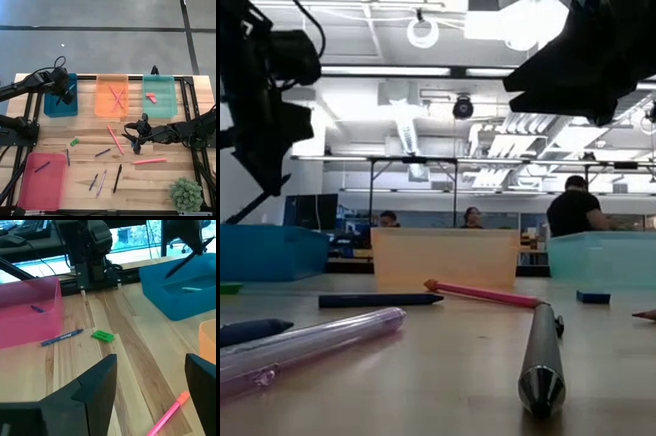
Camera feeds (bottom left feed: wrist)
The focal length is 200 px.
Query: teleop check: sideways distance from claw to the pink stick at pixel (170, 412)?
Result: 3.8 centimeters to the right.
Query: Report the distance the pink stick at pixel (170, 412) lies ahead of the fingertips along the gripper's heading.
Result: 11.1 centimeters.
